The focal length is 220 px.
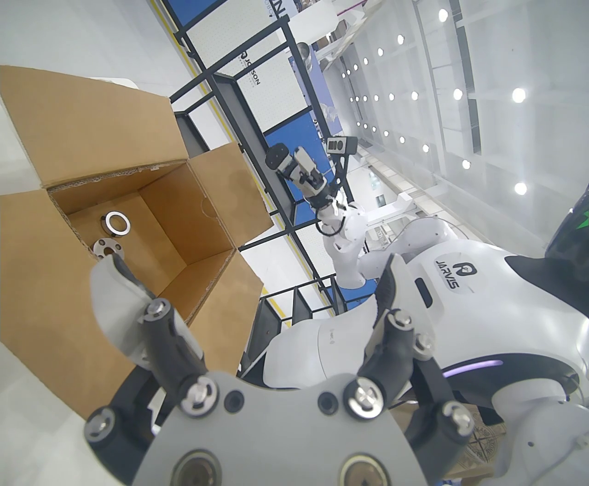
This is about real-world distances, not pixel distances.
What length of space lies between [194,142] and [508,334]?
1434mm

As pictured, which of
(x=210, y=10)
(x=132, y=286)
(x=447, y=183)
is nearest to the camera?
(x=132, y=286)

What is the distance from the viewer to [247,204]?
1.774 feet

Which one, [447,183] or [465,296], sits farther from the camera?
[447,183]

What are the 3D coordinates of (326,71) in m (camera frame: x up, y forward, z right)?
(4.783, 5.811, 1.246)

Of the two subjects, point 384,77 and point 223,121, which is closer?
point 223,121

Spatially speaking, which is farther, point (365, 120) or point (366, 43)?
point (365, 120)

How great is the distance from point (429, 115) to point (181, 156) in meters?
6.194

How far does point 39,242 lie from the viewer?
179mm

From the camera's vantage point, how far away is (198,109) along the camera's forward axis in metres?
2.344

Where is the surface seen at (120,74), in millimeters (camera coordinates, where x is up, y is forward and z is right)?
(1185, 1405, -1104)

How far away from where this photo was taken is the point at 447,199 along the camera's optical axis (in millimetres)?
5143

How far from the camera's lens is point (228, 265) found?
0.485 m

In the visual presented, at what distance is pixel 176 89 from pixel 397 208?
5433 mm

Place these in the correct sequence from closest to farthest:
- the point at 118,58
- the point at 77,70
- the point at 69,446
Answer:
1. the point at 69,446
2. the point at 77,70
3. the point at 118,58

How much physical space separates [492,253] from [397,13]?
6306mm

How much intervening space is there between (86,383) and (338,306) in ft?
5.510

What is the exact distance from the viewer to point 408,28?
13.204 feet

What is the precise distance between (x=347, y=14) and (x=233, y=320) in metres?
6.099

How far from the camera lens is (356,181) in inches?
246.76

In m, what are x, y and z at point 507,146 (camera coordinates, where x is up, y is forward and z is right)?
(1.804, 3.619, 4.049)

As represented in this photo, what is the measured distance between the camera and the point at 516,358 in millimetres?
269

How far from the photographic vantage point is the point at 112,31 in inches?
56.84
